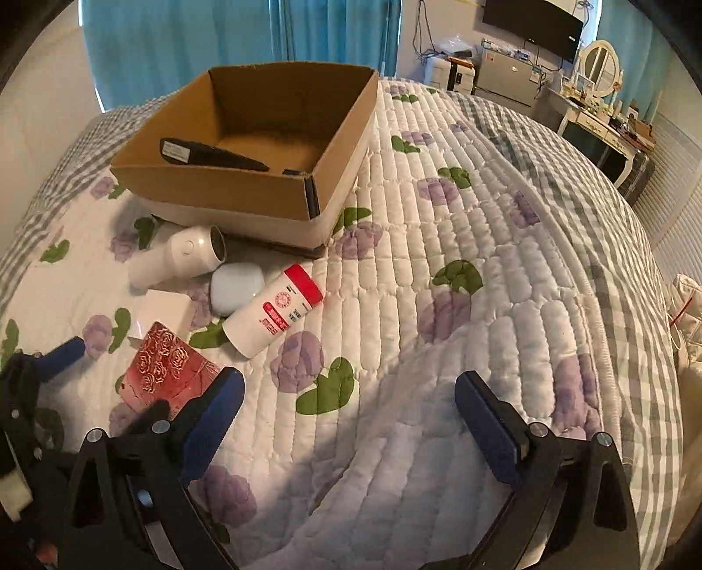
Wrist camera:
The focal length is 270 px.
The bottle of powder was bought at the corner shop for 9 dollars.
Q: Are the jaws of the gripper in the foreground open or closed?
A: open
Q: Can you tell me which is farther away, the open cardboard box near (228, 184) or the pale blue case near (234, 287)?
A: the pale blue case
Q: Estimate depth: the floral quilt near (461, 245). I need it in metres.
A: approximately 0.196 meters
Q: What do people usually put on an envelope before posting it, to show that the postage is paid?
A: a stamp
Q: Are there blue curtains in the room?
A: yes
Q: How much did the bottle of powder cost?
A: 9 dollars
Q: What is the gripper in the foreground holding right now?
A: nothing
